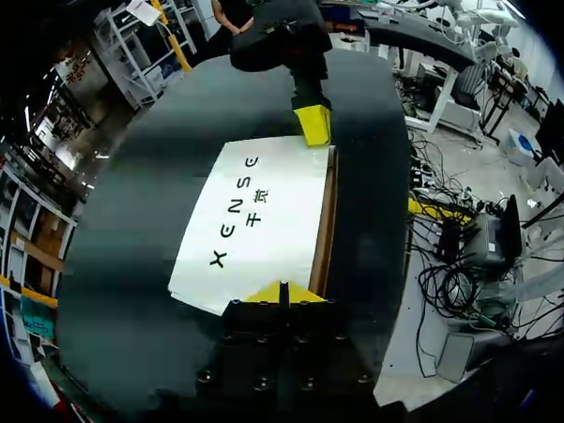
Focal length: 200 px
does the lid at pixel (255,223) sit further than 70 mm away from the lens
Answer: Yep.
Please verify whether the lens is less than 100 mm from the surface at (127,301).
Answer: Nope.
Check whether the surface at (365,89) lies at a greater depth than the surface at (380,175).
Answer: Yep.
